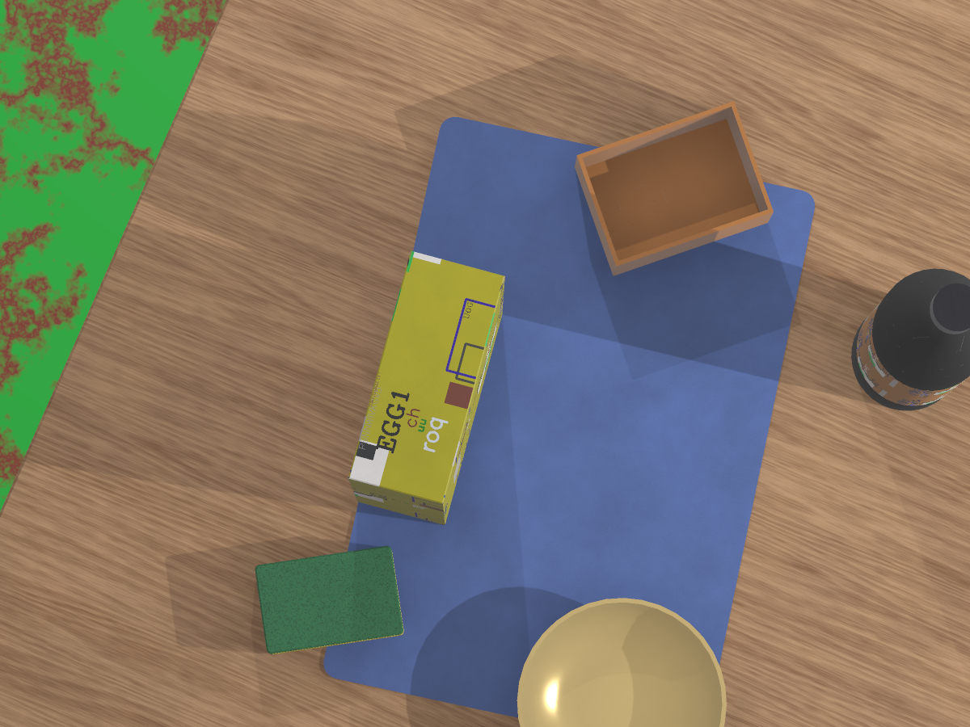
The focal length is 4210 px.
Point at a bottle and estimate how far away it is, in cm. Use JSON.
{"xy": [916, 341], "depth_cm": 267.2}
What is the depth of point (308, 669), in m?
2.87
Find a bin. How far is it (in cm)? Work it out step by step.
Pixel: (673, 188)
Edge pixels: (592, 216), (754, 160)
Size in the image = √((754 − 592)² + (216 − 160)²) = 171 px
Real size ≈ 11.9 cm
Depth = focal length × real size / size in the image = 4210 × 11.9 / 171 = 293.0 cm
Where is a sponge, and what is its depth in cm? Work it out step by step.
Pixel: (329, 600)
Edge pixels: (261, 610), (397, 590)
Size in the image = √((397 − 261)² + (610 − 590)²) = 137 px
Real size ≈ 9.3 cm
Depth = focal length × real size / size in the image = 4210 × 9.3 / 137 = 285.8 cm
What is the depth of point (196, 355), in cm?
289.4
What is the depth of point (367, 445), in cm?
266.0
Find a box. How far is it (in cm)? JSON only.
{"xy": [428, 388], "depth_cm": 266.4}
